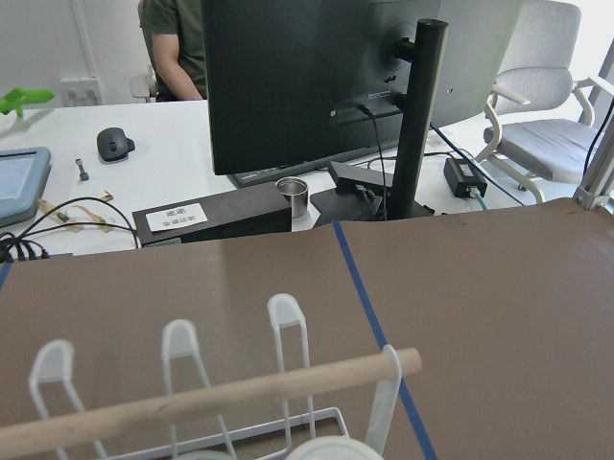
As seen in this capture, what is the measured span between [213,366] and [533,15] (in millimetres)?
1809

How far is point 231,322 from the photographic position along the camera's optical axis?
0.46 metres

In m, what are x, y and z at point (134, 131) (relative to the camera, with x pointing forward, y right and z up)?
(0.993, -0.388, 0.217)

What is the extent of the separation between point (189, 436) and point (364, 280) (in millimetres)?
248

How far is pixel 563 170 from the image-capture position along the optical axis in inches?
60.85

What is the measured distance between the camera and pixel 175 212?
26.06 inches

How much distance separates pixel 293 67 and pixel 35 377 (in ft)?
1.47

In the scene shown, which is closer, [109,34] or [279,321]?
[279,321]

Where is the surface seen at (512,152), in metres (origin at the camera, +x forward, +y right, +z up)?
(1.695, 0.782, 0.290)

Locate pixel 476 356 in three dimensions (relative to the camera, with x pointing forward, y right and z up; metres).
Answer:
(0.440, 0.167, -0.128)

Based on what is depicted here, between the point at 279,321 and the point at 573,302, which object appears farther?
the point at 573,302

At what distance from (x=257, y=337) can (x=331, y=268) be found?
12.8 centimetres

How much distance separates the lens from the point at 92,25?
2.03 m

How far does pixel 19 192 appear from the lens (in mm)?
748

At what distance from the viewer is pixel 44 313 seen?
1.513ft

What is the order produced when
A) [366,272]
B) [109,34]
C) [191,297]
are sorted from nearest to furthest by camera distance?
[191,297], [366,272], [109,34]

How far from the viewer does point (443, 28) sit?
21.03 inches

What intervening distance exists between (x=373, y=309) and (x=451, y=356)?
0.09 m

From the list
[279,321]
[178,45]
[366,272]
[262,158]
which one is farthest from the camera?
[178,45]

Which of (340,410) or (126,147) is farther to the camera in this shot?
(126,147)

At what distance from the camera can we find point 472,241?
575 millimetres

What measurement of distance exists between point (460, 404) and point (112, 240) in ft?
1.85

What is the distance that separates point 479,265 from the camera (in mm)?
542
